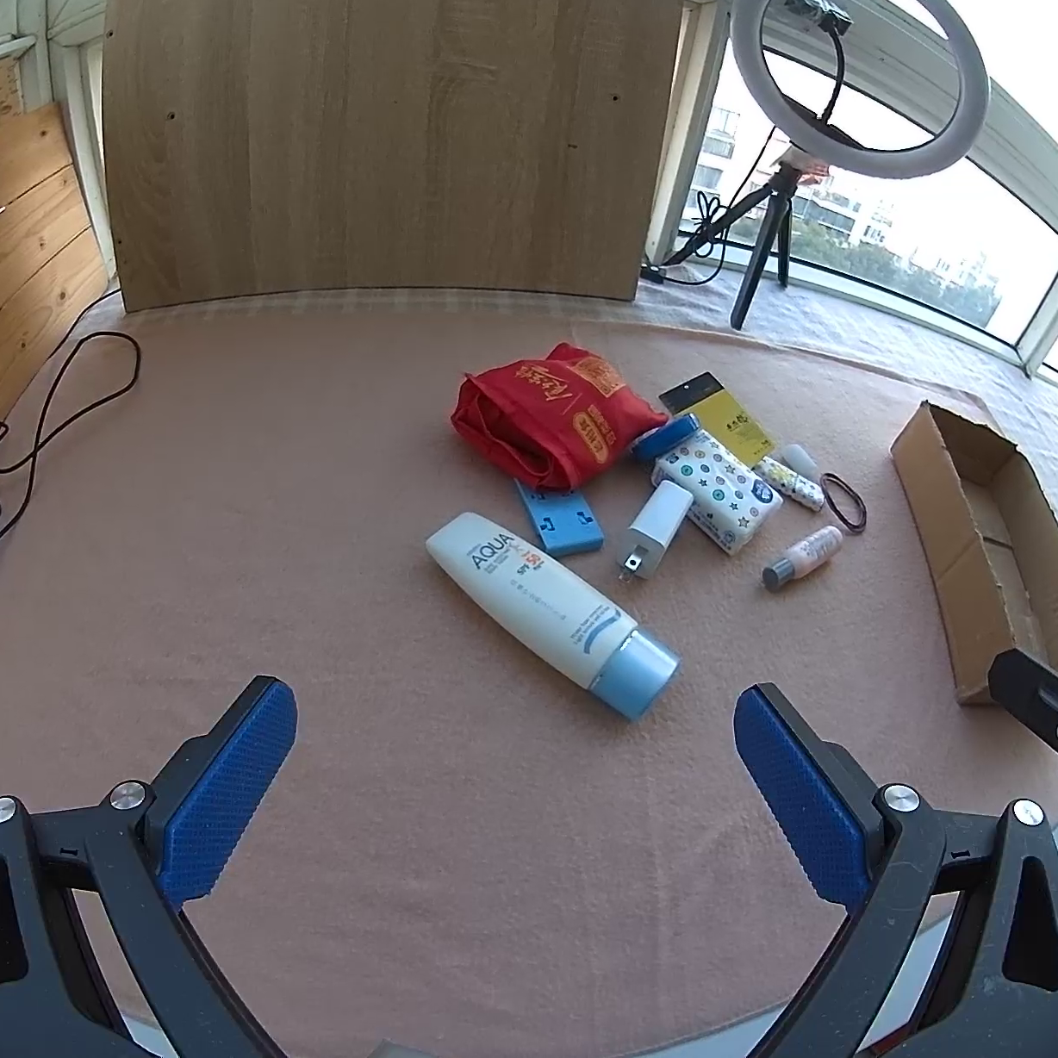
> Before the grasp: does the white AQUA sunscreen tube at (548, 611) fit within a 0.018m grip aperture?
No
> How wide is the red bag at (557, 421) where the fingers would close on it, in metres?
Around 0.098m, I'd say.
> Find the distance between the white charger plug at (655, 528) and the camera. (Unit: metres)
0.281m from the camera.
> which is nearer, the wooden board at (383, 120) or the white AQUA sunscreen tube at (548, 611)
The white AQUA sunscreen tube is the nearer one.
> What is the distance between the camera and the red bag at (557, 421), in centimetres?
The red bag at (557, 421) sits about 31.5cm away.
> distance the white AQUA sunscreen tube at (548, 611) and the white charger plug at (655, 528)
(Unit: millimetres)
It comes to 77mm.
